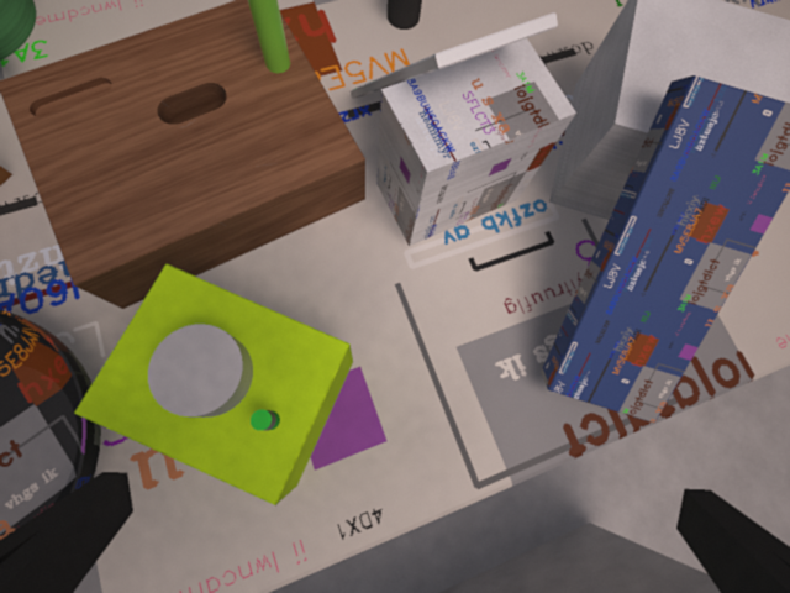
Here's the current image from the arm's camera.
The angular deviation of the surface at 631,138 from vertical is 0 degrees.
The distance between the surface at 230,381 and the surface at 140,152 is 11 centimeters.
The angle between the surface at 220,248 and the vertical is 0 degrees.
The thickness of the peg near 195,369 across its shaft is 3 centimeters.
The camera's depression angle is 74 degrees.
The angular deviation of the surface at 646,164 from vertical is 0 degrees.
